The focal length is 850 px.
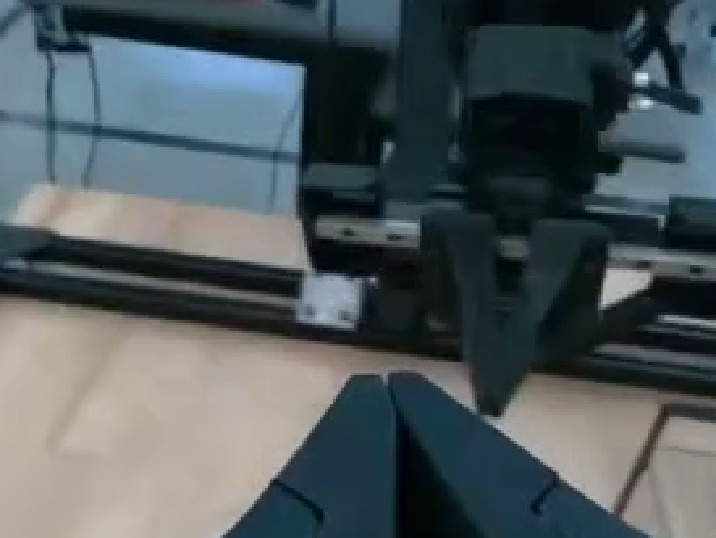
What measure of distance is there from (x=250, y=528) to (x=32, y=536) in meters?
0.56

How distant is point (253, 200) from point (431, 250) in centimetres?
214.8

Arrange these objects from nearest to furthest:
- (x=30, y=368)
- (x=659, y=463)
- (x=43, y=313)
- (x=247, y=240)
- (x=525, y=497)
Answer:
1. (x=525, y=497)
2. (x=659, y=463)
3. (x=30, y=368)
4. (x=43, y=313)
5. (x=247, y=240)

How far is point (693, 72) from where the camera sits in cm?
351.5

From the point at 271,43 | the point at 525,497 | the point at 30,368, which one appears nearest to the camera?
the point at 525,497

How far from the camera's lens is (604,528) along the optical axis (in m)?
0.07

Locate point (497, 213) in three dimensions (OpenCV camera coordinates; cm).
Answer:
(5.5, -2.2, 34.7)

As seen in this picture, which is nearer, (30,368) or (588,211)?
(588,211)

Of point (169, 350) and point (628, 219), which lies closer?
point (628, 219)

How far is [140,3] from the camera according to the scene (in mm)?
969

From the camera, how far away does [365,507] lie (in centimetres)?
7.1

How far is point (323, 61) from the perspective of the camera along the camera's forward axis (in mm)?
953

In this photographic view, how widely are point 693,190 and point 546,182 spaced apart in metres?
2.61

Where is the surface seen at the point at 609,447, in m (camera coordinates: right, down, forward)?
(0.199, 0.142, 0.693)

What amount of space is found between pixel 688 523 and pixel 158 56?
2.99 metres

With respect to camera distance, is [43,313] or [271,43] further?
[271,43]

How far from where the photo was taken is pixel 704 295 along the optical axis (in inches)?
14.09

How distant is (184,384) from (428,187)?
38.9 centimetres

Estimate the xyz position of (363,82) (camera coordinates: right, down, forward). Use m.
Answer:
(0.004, -0.212, 0.967)

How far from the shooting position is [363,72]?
37.81 inches

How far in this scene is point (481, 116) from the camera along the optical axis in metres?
0.33

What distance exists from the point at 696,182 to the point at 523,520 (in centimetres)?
294.6

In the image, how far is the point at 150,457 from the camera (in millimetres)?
624
